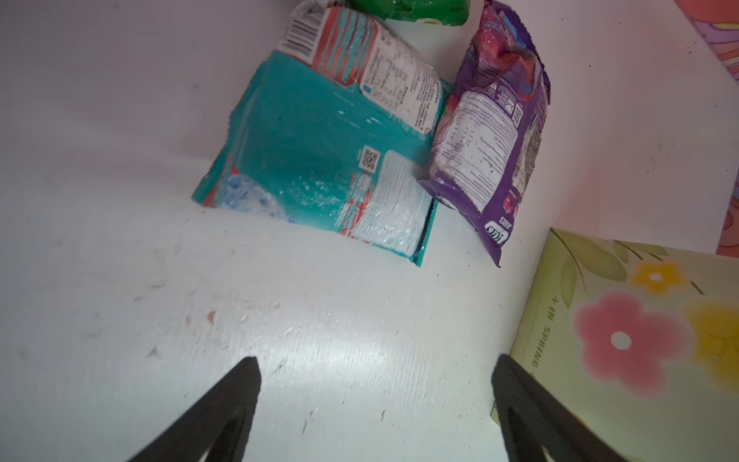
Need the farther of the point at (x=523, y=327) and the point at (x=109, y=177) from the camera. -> the point at (x=523, y=327)
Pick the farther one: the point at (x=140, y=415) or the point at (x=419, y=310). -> the point at (x=419, y=310)
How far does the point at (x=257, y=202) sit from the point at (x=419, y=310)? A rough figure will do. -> 0.16 meters
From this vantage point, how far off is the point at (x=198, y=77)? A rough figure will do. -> 0.15 meters
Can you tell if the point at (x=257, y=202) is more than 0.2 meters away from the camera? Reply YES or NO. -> NO
